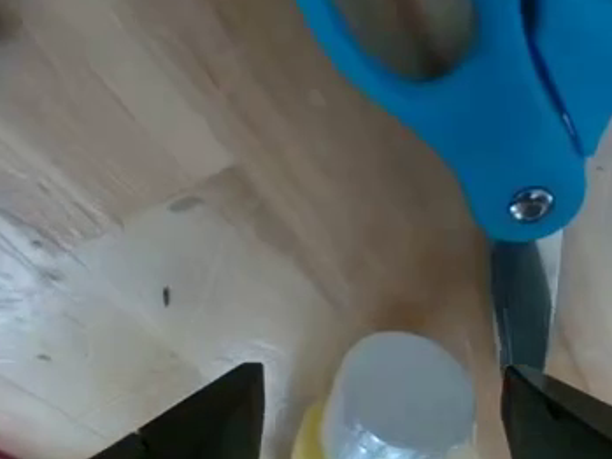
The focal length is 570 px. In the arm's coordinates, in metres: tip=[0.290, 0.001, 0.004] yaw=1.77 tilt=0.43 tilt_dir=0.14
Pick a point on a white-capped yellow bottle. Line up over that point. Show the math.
White-capped yellow bottle: pixel (379, 435)
Spot straight below the gripper: (386, 385)
Offset right in the image ≈ -0.002 m
Offset up in the image ≈ -0.001 m
Image right, in the arm's axes = (cos(yaw), sin(yaw)) = (cos(1.77), sin(1.77)) = (-0.198, 0.980)
Image up, in the arm's axes = (-sin(yaw), cos(yaw)) = (-0.980, -0.198)
Move = offset right × image right + offset up × image up = -0.002 × (-0.198, 0.980) + (-0.001) × (-0.980, -0.198) = (0.001, -0.002) m
Target = tip + move = (0.290, 0.001) + (0.001, -0.002) = (0.291, -0.001) m
Length of the move = √(0.001² + (-0.002)²) = 0.002 m
Already lined up (within 0.02 m)? 0.002 < 0.02, so yes
